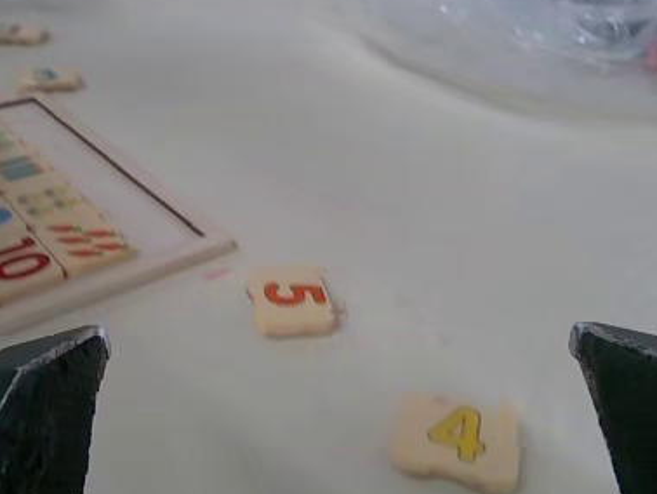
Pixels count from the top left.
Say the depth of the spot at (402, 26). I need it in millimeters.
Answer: 463
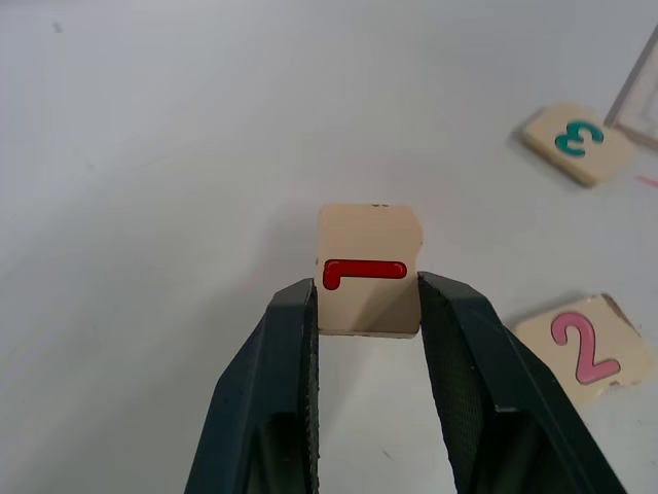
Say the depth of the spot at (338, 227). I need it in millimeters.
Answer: 107
